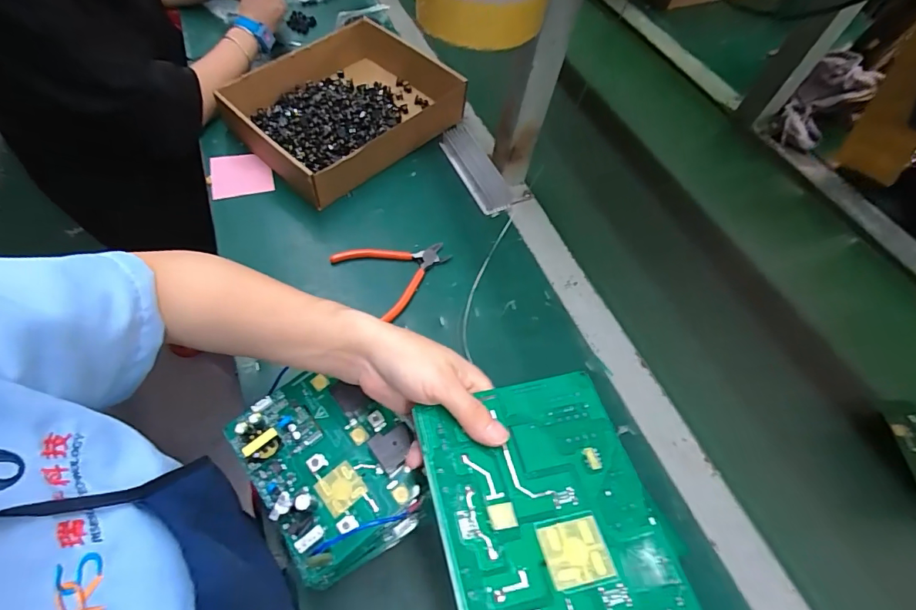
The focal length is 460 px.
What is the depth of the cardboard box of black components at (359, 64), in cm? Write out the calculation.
Endpoints: (259, 158), (422, 53)
Physical span ~ 30.0 cm
Span in pixels = sqrt((422 - 259)**2 + (158 - 53)**2) = 194 px
Depth = focal length * physical span / span in pixels = 460 * 30.0 / 194 = 71.1 cm
